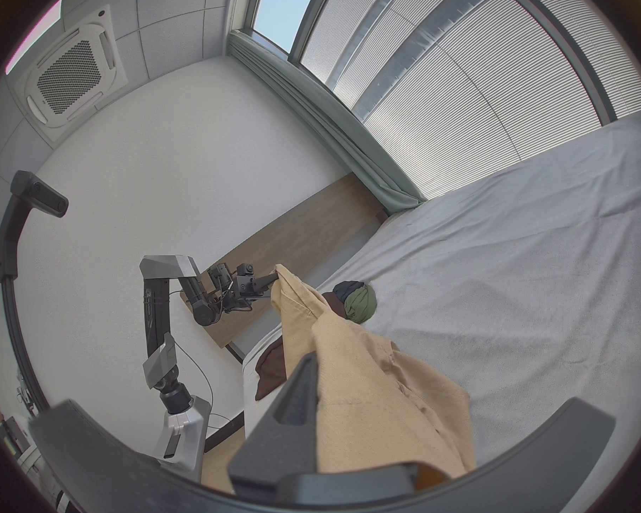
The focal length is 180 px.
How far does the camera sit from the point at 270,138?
4.092 ft

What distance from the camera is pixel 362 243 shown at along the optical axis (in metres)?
1.311

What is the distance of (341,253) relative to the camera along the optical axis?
48.94 inches

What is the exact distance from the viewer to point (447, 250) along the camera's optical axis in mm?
488

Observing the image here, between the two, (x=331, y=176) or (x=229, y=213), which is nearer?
(x=229, y=213)

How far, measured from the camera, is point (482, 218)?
0.469 metres

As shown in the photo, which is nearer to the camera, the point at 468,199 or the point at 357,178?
the point at 468,199

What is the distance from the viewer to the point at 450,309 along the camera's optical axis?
0.315 m

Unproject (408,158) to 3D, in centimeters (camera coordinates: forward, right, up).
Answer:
(108.7, 60.0, 67.0)

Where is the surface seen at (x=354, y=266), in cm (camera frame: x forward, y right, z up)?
(94.9, 17.8, -5.3)

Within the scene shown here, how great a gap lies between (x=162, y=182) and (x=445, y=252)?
1.551m

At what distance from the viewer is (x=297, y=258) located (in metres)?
1.113

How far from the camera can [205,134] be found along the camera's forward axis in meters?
1.062

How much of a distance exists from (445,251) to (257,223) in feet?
3.333

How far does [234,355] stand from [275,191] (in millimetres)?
1047

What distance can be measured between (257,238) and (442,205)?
104.7 cm

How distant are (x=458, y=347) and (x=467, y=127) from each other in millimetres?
1147

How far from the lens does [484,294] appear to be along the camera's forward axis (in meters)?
0.273

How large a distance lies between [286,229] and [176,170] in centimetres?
87.3

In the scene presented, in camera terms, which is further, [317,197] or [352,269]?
[317,197]

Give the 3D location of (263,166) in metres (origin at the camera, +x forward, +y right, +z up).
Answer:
(1.193, -0.403, 0.641)
